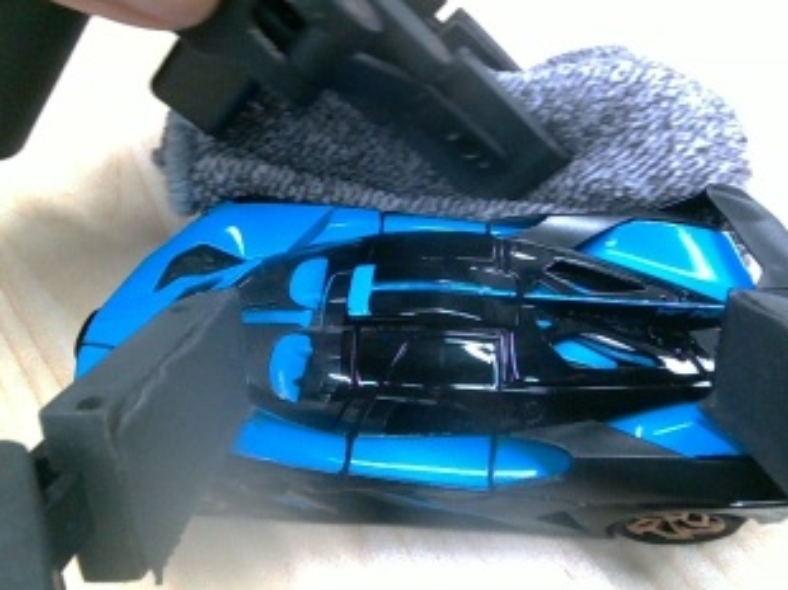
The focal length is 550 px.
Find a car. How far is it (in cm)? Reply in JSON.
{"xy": [484, 354], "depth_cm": 9.5}
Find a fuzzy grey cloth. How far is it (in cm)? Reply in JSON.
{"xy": [644, 125], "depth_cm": 12.8}
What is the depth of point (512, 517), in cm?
9.9
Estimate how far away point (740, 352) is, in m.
0.08
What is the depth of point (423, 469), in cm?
9.2
